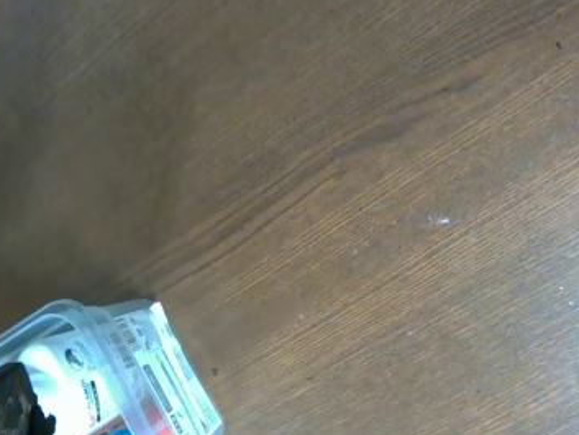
Q1. Please estimate how far the white bottle lies ahead of the gripper tips along its pointing axis. Roughly is fine.
A1. 15 centimeters

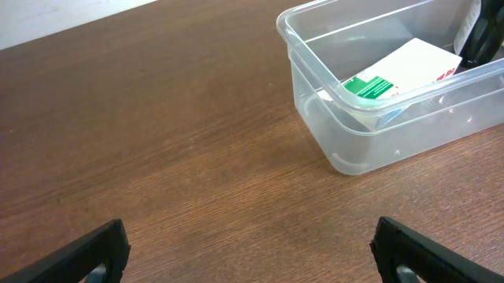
Q2. Please estimate how far the box @ (342,34) lies ahead of the gripper tips along its pointing axis. Roughly is fine.
A2. 20 centimeters

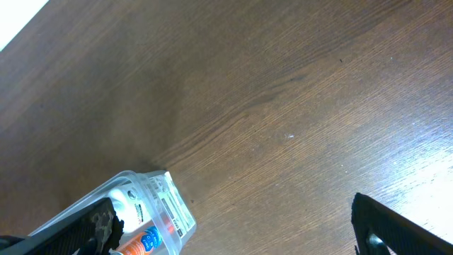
Q3. Please estimate how far the white bottle lies ahead of the gripper tips along its pointing axis. Roughly is fine.
A3. 15 centimeters

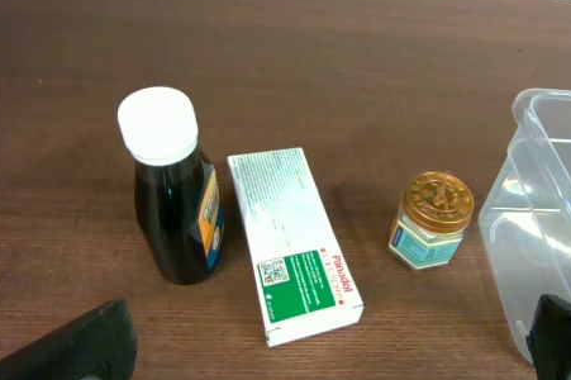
Q4. Please estimate how far the small gold-lidded jar lies ahead of the gripper tips along its pointing axis. Roughly is fine.
A4. 13 centimeters

